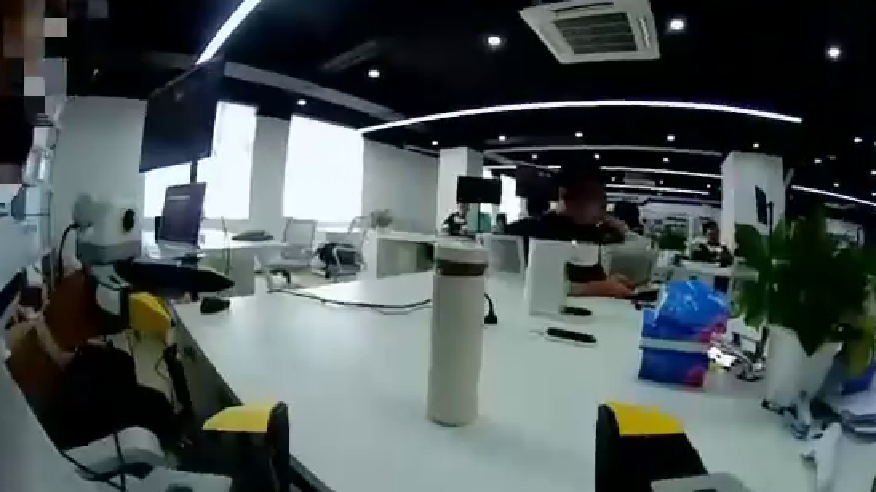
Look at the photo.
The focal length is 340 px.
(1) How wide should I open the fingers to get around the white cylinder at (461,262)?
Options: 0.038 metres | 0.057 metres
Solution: 0.057 metres
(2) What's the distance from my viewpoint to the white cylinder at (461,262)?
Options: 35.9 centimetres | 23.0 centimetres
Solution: 35.9 centimetres
